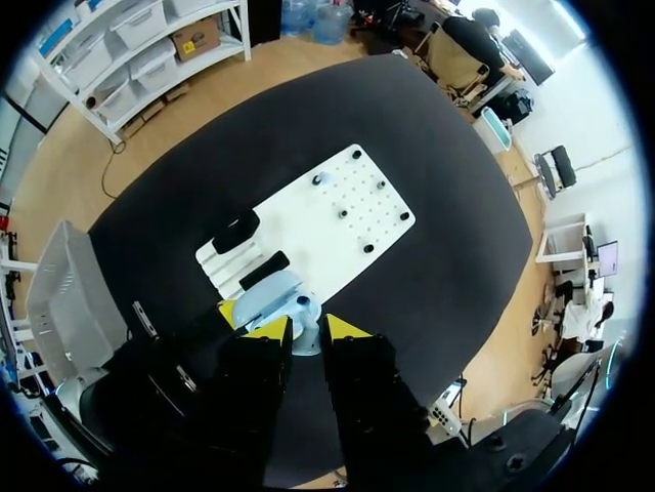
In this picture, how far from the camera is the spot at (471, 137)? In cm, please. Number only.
38.6
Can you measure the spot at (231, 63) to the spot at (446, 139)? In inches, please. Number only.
64.4
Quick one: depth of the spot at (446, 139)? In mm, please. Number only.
367
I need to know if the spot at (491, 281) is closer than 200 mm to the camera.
no
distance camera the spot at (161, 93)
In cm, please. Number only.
91.6
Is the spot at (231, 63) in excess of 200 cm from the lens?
no
